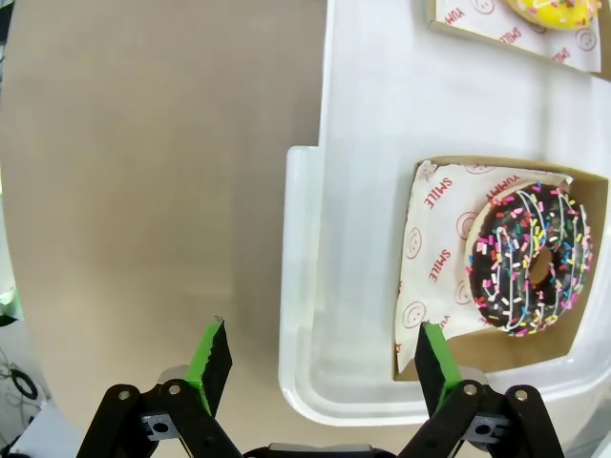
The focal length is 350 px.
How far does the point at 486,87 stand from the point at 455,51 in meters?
0.03

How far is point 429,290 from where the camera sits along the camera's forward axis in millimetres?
202

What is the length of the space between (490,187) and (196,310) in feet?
0.67

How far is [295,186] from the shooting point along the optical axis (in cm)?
17.3

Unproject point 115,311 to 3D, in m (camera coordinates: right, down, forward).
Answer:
(-0.142, 0.055, 0.227)

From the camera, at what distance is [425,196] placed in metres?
0.19

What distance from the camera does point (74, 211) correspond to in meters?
0.21

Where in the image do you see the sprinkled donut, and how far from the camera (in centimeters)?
(530, 262), 17.6 centimeters

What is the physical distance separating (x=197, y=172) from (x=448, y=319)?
18.5 centimetres

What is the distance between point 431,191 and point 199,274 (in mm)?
153

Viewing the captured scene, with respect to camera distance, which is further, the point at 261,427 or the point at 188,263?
the point at 261,427

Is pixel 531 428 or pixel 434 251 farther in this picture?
pixel 434 251

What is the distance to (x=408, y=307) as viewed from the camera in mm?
196

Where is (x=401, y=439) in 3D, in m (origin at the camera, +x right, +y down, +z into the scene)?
(0.083, 0.175, 0.257)

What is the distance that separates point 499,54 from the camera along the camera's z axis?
0.552ft

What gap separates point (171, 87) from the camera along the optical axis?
0.18 m

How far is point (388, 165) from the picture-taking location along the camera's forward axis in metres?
0.19

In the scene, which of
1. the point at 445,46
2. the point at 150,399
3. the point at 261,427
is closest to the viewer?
the point at 150,399
